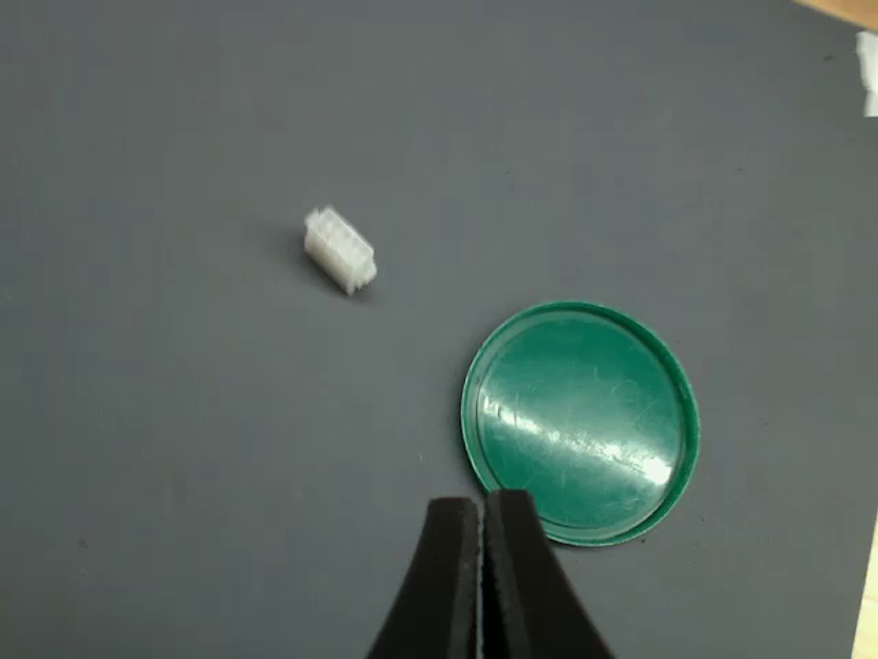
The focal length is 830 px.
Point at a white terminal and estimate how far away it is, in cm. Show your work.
Position in the image: (338, 249)
Endpoints: (306, 216), (371, 281)
Apparent size = sqrt((371 - 306)^2 + (281 - 216)^2) = 92 px
True size: about 3.1 cm
Depth = focal length * true size / apparent size = 830 * 3.1 / 92 = 28.0 cm
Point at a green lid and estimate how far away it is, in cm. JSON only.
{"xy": [580, 419], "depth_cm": 29.6}
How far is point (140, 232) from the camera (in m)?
0.297
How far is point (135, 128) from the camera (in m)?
0.309
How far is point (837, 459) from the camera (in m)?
0.308
